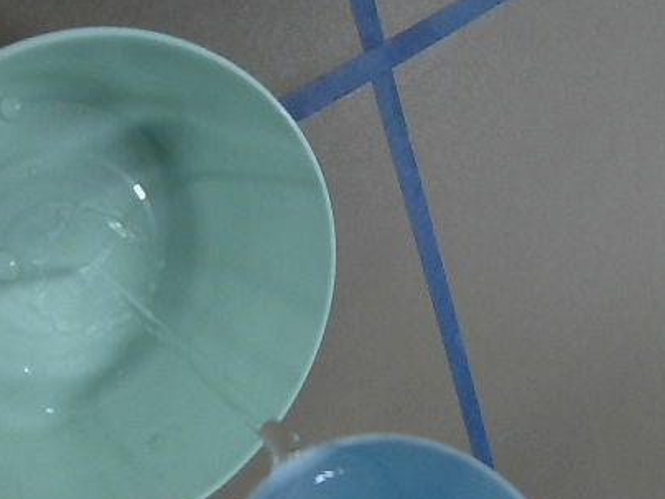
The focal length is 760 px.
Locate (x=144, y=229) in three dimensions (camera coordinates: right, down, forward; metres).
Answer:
(-0.054, -0.006, 0.215)

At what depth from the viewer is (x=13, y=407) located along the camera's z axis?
201 millimetres

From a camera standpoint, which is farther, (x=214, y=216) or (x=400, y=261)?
(x=400, y=261)

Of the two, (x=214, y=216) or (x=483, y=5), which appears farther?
(x=483, y=5)

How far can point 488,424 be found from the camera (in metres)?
0.34

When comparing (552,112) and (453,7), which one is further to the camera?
(552,112)

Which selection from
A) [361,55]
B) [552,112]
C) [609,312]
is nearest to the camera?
[361,55]

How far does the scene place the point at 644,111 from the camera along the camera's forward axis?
36.8 centimetres

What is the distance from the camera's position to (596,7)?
328 millimetres

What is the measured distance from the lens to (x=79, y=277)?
20.7cm

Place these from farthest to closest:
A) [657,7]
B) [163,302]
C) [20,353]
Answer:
[657,7], [163,302], [20,353]

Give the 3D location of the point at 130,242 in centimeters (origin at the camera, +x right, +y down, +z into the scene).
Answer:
(-5.7, -0.2, 21.3)

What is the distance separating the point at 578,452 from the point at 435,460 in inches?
9.69

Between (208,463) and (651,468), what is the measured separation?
13.44 inches

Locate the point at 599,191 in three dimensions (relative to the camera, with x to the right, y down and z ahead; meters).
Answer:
(0.126, -0.027, 0.360)

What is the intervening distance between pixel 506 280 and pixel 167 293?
163mm

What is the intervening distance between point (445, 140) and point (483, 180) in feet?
0.10

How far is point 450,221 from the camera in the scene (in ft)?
0.98

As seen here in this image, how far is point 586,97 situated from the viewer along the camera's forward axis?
0.34 m

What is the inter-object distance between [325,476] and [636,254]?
276mm

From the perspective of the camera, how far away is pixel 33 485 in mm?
187

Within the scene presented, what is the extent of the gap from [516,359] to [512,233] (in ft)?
0.20

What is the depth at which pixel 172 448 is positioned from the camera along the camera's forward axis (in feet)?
0.68
